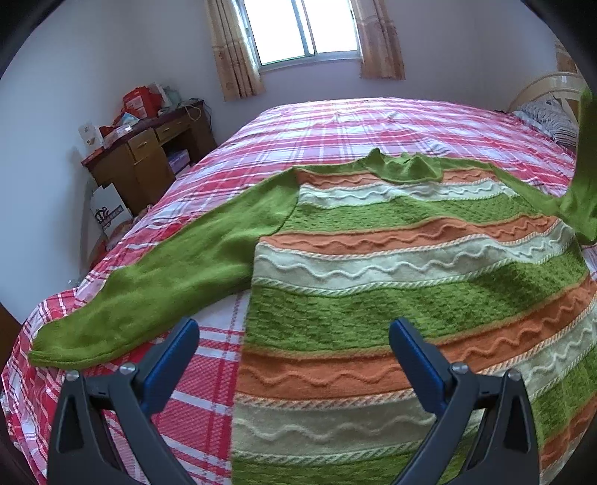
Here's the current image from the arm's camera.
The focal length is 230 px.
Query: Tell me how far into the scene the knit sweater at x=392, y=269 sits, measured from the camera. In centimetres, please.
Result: ~16.4 centimetres
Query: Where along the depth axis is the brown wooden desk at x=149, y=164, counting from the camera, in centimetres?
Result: ~125.7 centimetres
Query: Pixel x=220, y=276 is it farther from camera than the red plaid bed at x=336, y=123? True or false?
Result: false
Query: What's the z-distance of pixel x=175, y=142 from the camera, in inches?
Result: ~66.0 inches
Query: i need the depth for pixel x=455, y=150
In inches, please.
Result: ~12.9 inches
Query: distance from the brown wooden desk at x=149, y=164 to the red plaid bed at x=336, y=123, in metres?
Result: ~1.319 metres
